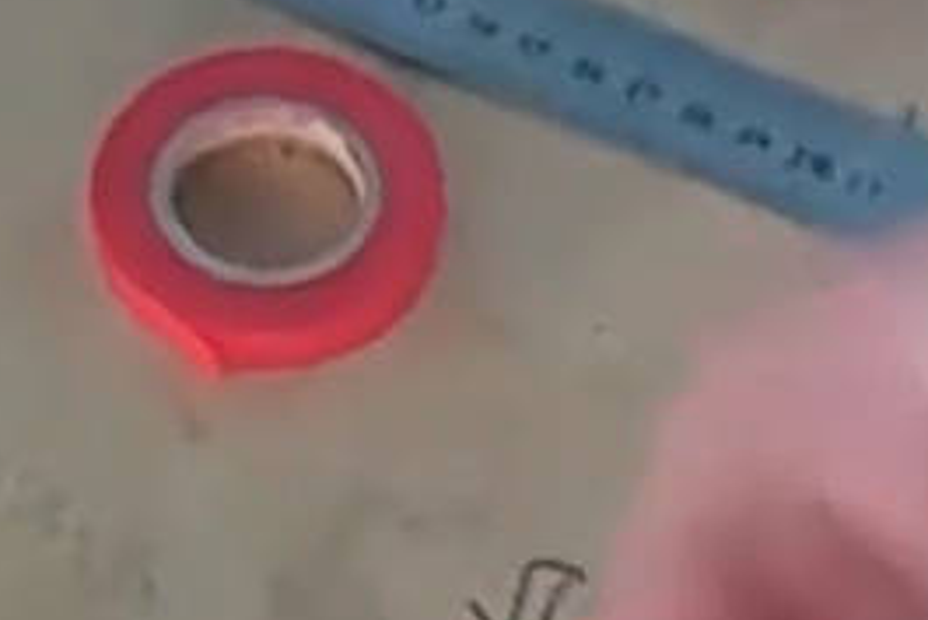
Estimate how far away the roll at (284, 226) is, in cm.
40.4
